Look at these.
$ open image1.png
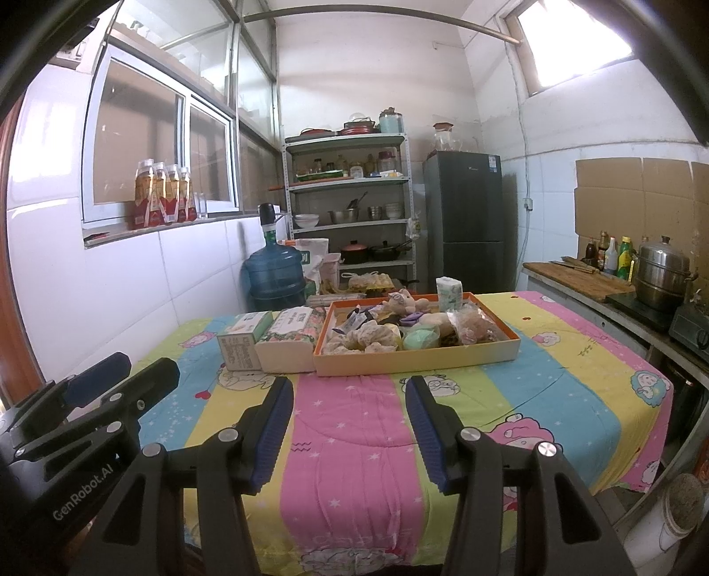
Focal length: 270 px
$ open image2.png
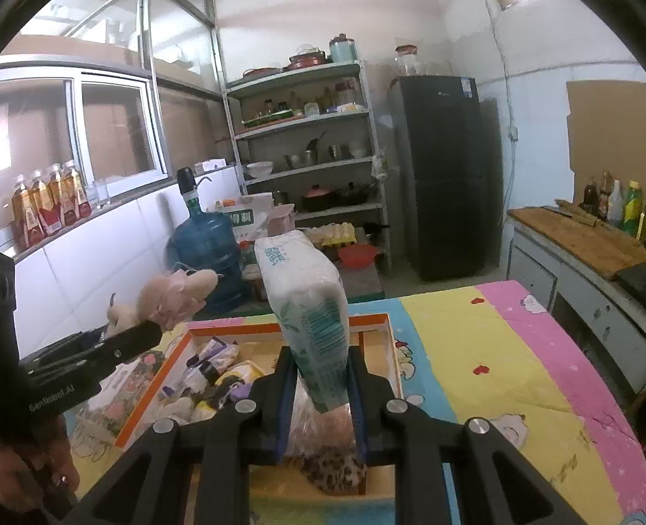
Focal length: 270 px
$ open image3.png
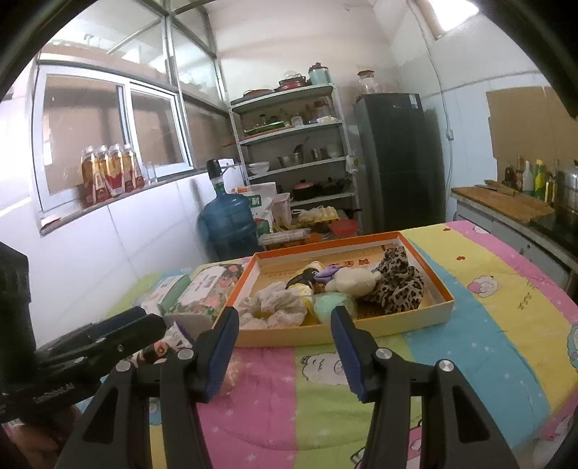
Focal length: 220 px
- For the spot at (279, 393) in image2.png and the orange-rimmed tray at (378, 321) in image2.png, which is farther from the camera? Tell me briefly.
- My answer is the orange-rimmed tray at (378, 321) in image2.png.
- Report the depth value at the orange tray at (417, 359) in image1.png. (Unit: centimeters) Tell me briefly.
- I'd estimate 35.4 centimeters.
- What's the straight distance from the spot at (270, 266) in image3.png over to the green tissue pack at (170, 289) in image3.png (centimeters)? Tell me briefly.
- Approximately 21.0 centimeters.
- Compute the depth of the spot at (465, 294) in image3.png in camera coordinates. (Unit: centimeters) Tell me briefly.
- Looks like 23.5 centimeters.
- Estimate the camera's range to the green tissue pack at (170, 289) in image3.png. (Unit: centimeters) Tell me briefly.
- 31.6 centimeters from the camera.
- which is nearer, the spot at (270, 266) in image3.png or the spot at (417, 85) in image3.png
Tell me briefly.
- Should be the spot at (270, 266) in image3.png.
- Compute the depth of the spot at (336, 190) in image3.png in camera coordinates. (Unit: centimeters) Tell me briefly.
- The camera is 206.3 centimeters from the spot at (336, 190) in image3.png.
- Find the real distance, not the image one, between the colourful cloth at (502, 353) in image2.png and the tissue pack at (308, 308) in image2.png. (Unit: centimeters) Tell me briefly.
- That's roughly 29.7 centimeters.
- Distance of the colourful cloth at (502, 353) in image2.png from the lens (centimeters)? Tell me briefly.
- About 26.3 centimeters from the camera.
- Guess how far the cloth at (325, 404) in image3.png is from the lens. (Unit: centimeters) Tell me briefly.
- Close to 17.1 centimeters.
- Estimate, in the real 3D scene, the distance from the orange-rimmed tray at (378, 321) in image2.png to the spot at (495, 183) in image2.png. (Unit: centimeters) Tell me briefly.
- Close to 195.4 centimeters.
